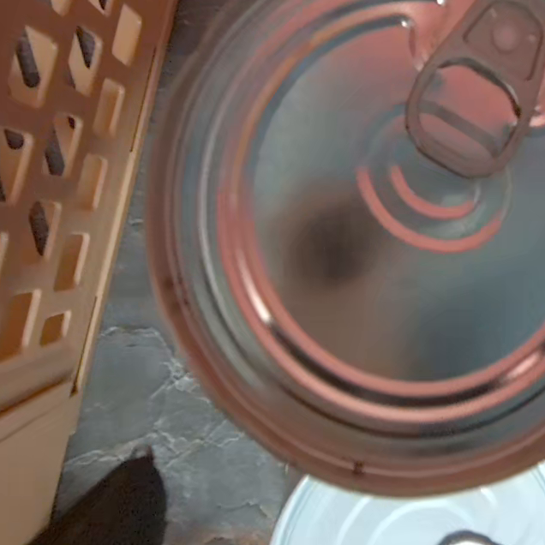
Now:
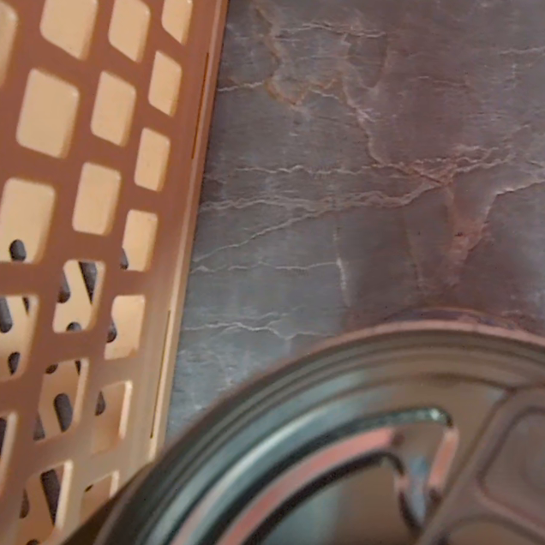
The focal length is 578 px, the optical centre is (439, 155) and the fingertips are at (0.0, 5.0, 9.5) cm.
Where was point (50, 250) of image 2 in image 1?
out of view
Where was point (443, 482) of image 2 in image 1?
[440, 38]
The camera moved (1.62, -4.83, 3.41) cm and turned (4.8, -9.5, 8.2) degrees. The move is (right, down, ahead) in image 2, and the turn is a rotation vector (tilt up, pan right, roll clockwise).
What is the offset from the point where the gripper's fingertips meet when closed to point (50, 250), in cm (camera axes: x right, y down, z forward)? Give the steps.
In image 1: out of view, so can't triangulate
Estimated depth ≈ 12.0 cm
Right of the camera = (x - centre x) × depth / focal length = (50 - 439) × 12.0 / 578 = -8.1 cm
Down from the camera = (y - centre y) × depth / focal length = (250 - 155) × 12.0 / 578 = 2.0 cm
From the fingertips = (right, down, depth) - fingertips = (-8.1, 2.0, 12.0) - (0.0, 5.0, 9.5) = (-8.1, -3.0, 2.5) cm
If I closed now, would that point be between the fingertips? no
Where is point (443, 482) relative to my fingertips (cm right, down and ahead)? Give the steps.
In image 1: (440, 38)
Lens distortion: small
Without the rotation = (440, 38) rotated by (-4.8, 9.5, -8.2) degrees = (522, 81)
Disparity in y = 81 - 482 = -401 px
Pixels from centre = 81 - 155 = -74 px
Depth = (focal length × move down - pixels from centre × move ahead) / disparity = (578 × (-4.83) - (-74) × 3.41) / (-401) = (-2791.74 - (-252.34)) / (-401) = -2539.4 / (-401) = 6.3 cm
Right of the camera ≈ 0.0 cm
Down from the camera ≈ 3.4 cm
From the fingertips = (right, down, depth) - fingertips = (0.0, 3.4, 6.3) - (0.0, 5.0, 9.5) = (0.0, -1.6, -3.2) cm
If I closed now, would that point be between the fingertips? no
